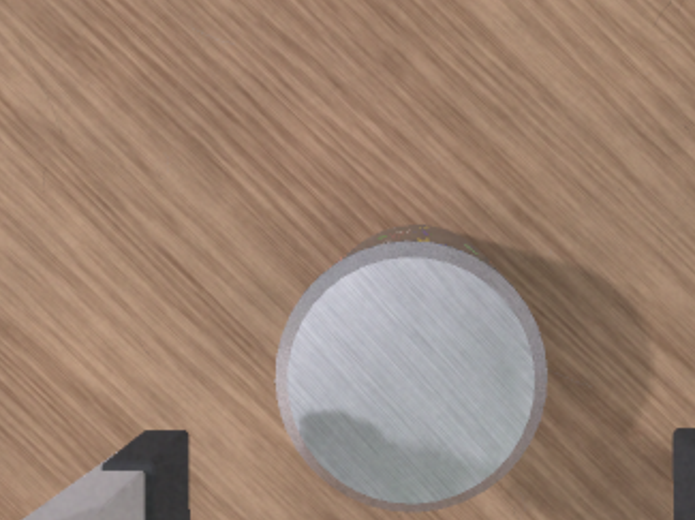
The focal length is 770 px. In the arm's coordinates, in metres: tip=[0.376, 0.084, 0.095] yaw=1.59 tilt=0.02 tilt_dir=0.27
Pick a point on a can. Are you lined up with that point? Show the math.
Can: at (411, 371)
Spot straight below the gripper: (429, 410)
Error right in the image ≈ -0.005 m
Error up in the image ≈ 0.010 m
Image right, in the arm's axes = (cos(yaw), sin(yaw)) = (cos(1.59), sin(1.59)) = (-0.019, 1.000)
Image up, in the arm's axes = (-sin(yaw), cos(yaw)) = (-1.000, -0.019)
Move = error right * image right + error up * image up = -0.005 * (-0.019, 1.000) + 0.010 * (-1.000, -0.019) = (-0.010, -0.005) m
New position = tip + move = (0.376, 0.084) + (-0.010, -0.005) = (0.366, 0.079) m
Length of the move = sqrt((-0.010)^2 + (-0.005)^2) = 0.011 m
Lined up (within 0.02 m)? 0.011 < 0.02, so yes
